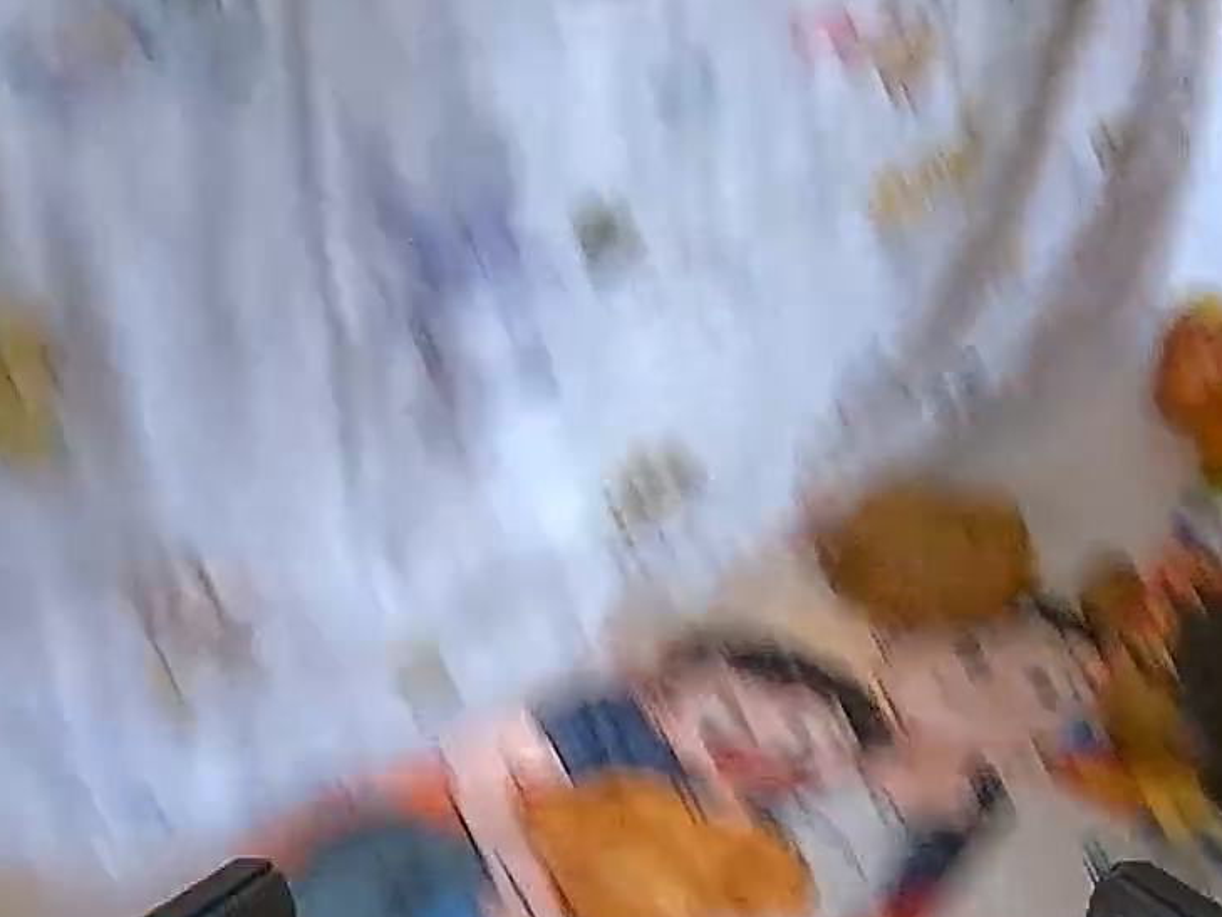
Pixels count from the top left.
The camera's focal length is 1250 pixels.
Operator: If this image were displayed mirrored, would the orange fruit at column 1211, row 373 show up on the left or right half?
Robot: left
Operator: For someone facing the lens head-on, which arm, left or right, could reach the orange fruit at column 1211, row 373 without crossing their body?
Robot: left
Operator: If the image were displayed upside down on a monitor, which of the orange fruit at column 1211, row 373 or the brownish fruit at column 926, row 549 would a viewer see further up the screen?
Robot: the brownish fruit
